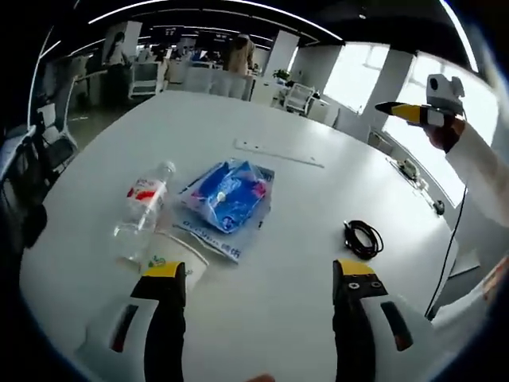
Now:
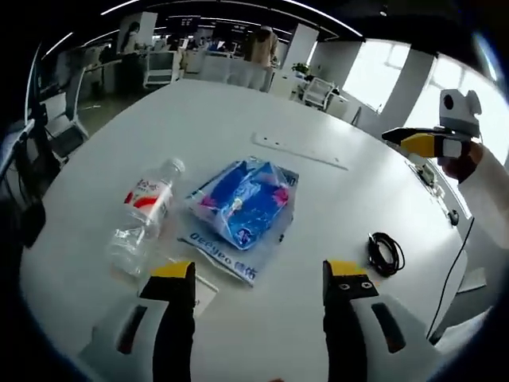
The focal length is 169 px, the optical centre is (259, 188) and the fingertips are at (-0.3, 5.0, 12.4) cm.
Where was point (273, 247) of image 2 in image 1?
[253, 231]
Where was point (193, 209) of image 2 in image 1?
[185, 202]
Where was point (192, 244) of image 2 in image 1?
[185, 229]
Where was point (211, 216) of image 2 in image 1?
[199, 206]
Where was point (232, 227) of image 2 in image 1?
[218, 214]
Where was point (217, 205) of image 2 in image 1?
[204, 195]
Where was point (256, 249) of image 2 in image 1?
[239, 233]
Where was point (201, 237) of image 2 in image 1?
[192, 224]
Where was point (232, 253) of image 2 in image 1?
[219, 236]
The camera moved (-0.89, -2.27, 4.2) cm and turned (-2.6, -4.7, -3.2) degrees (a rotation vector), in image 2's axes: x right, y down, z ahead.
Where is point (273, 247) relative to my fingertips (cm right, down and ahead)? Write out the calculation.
Match in image 1: (253, 231)
Lens distortion: small
Corrected for the turn = (253, 231) rotated by (2.6, 4.7, 3.2) degrees = (265, 223)
Parallax in y = 223 - 247 = -24 px
Pixels from centre = 223 - 188 = 35 px
Depth = (focal length × move down - pixels from centre × move ahead) / parallax = (169 × (-2.27) - 35 × 4.2) / (-24) = (-383.63 - 147) / (-24) = -530.63 / (-24) = 22.1 cm
Right of the camera ≈ 1.9 cm
Down from the camera ≈ 8.0 cm
From the fingertips = (right, down, depth) - fingertips = (1.9, 8.0, 22.1) - (-0.3, 5.0, 12.4) = (2.2, 3.0, 9.7) cm
Between the fingers? no
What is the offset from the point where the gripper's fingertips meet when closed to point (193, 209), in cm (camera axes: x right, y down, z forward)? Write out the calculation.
Match in image 1: (185, 202)
Lens distortion: small
Corrected for the turn = (185, 202) rotated by (2.6, 4.7, 3.2) degrees = (201, 190)
Parallax in y = 190 - 209 = -19 px
Pixels from centre = 190 - 188 = 2 px
Depth = (focal length × move down - pixels from centre × move ahead) / parallax = (169 × (-2.27) - 2 × 4.2) / (-19) = (-383.63 - 8.4) / (-19) = -392.03 / (-19) = 20.6 cm
Right of the camera ≈ -8.6 cm
Down from the camera ≈ 2.7 cm
From the fingertips = (right, down, depth) - fingertips = (-8.6, 2.7, 20.6) - (-0.3, 5.0, 12.4) = (-8.3, -2.3, 8.2) cm
Between the fingers? no
